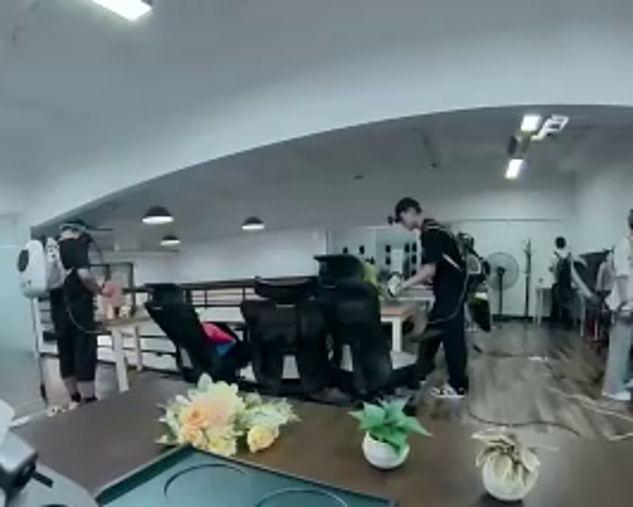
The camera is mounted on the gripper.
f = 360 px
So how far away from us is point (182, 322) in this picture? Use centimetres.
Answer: 218.2 cm
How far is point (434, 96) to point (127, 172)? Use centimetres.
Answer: 318.3 cm
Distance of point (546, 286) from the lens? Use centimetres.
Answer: 528.2 cm
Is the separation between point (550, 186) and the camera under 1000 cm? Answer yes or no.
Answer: Yes
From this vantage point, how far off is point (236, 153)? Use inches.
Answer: 128.1 in
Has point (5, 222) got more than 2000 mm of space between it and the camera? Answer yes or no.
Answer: Yes
